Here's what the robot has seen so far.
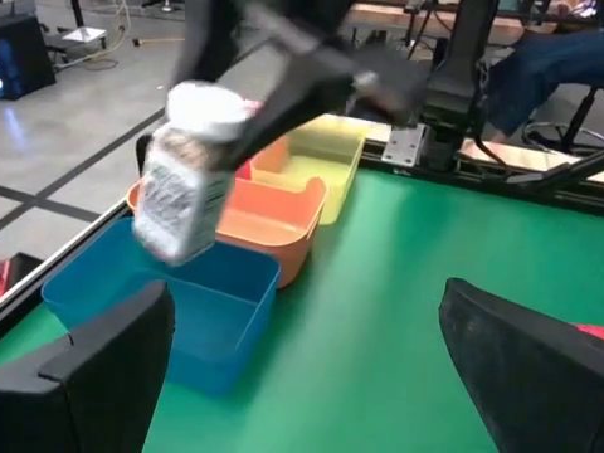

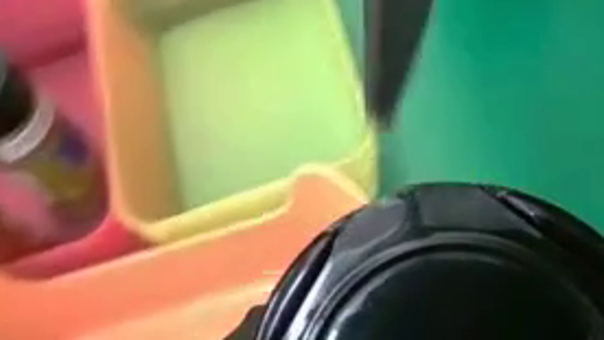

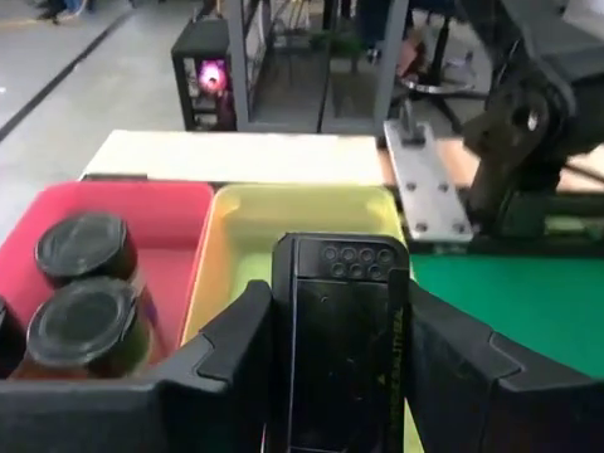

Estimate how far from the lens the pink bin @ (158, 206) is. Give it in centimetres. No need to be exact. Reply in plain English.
Along the camera's viewing axis, the pink bin @ (158, 206) is 30 cm out.
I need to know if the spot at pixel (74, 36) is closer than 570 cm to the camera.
yep
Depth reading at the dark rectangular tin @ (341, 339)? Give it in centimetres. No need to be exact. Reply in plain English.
Seen from the camera, the dark rectangular tin @ (341, 339) lies at a depth of 9 cm.
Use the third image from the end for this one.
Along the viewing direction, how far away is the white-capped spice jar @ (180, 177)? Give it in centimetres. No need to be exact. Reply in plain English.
The white-capped spice jar @ (180, 177) has a depth from the camera of 23 cm.
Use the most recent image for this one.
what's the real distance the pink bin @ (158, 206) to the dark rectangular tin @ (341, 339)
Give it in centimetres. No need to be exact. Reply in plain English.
As the crow flies, the pink bin @ (158, 206) to the dark rectangular tin @ (341, 339) is 25 cm.
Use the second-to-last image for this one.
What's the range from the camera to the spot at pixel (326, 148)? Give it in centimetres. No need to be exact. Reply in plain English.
From the lens, the spot at pixel (326, 148) is about 40 cm away.
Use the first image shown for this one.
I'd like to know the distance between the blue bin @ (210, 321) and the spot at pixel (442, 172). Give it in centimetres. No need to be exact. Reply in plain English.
Straight-line distance, the blue bin @ (210, 321) to the spot at pixel (442, 172): 43 cm.
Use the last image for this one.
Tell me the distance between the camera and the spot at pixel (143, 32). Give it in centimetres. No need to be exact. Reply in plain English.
The spot at pixel (143, 32) appears at a camera distance of 321 cm.
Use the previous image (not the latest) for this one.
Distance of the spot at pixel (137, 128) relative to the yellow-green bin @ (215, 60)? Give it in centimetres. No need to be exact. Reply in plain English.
The 3D distance between the yellow-green bin @ (215, 60) and the spot at pixel (137, 128) comes to 8 cm.
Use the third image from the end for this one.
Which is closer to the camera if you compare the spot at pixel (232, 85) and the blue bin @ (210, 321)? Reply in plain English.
Between the blue bin @ (210, 321) and the spot at pixel (232, 85), the nearer to the camera turns out to be the blue bin @ (210, 321).
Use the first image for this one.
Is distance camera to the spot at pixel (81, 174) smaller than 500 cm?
yep
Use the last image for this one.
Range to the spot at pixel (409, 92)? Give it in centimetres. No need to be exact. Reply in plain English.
The spot at pixel (409, 92) appears at a camera distance of 214 cm.
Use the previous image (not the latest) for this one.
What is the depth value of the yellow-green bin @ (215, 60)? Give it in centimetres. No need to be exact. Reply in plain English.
The z-distance from the camera to the yellow-green bin @ (215, 60) is 45 cm.
